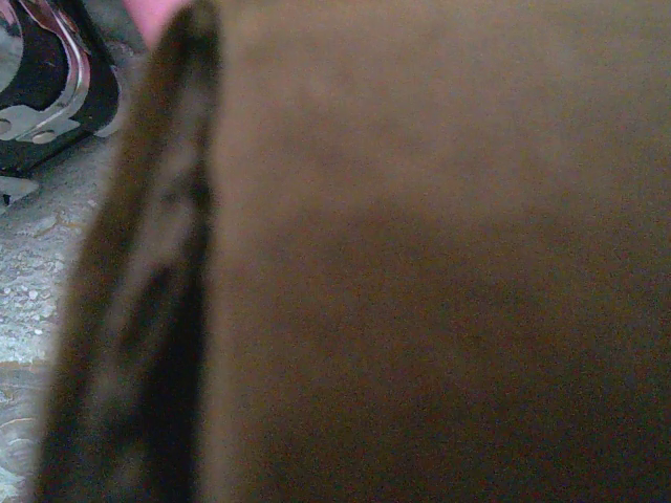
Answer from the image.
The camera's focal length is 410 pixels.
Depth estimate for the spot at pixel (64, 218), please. Maybe 5.6 inches.
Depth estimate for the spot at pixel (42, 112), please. Maybe 3.9 inches.
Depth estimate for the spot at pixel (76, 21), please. Maybe 4.4 inches.
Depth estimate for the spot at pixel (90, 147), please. Maybe 5.4 inches.
